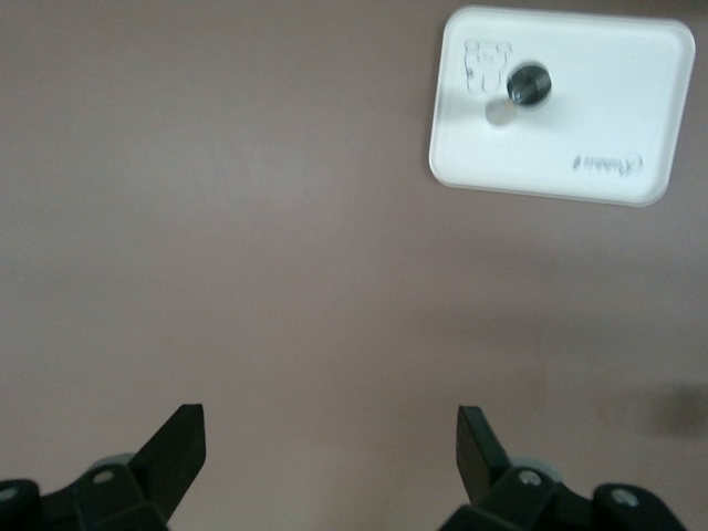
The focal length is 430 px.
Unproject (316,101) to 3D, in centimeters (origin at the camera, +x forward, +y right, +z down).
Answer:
(57.8, -5.5, -22.9)

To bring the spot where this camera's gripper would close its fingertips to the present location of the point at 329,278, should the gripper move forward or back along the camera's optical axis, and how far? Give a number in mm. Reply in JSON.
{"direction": "forward", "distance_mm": 445}

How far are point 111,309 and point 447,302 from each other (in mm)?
498

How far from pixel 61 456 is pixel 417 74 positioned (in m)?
0.792

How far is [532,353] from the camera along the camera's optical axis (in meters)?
0.602

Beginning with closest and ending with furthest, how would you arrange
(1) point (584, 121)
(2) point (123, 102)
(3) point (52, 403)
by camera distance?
(1) point (584, 121)
(2) point (123, 102)
(3) point (52, 403)

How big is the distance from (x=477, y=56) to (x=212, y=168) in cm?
38.7

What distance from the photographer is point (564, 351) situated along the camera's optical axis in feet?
1.964

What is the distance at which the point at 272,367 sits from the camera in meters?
0.633

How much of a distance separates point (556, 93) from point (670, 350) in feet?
1.260

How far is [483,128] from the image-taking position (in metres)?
0.566

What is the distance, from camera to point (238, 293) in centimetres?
62.2

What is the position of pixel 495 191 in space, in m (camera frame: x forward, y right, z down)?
(0.577, 0.185, -0.106)

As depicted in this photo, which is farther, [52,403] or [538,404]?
[52,403]

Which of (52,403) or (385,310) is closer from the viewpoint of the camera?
(385,310)

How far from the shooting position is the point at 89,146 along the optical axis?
609mm

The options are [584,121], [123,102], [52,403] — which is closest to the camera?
[584,121]

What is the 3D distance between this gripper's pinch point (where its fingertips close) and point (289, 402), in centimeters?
50.1

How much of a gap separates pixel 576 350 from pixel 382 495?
1.174ft

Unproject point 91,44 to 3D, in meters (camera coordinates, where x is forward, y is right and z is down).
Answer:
(0.590, -0.370, -0.313)

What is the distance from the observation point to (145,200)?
61.4cm

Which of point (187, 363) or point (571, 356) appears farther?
point (187, 363)

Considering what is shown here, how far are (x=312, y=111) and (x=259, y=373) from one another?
1.255 ft

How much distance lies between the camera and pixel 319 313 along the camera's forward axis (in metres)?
0.617

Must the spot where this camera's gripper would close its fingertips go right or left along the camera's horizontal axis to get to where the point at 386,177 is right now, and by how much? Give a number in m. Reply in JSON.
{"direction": "right", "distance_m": 0.050}

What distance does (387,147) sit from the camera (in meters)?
0.580

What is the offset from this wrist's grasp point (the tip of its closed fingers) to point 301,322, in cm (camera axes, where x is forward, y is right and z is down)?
(45.7, -7.1, 1.3)
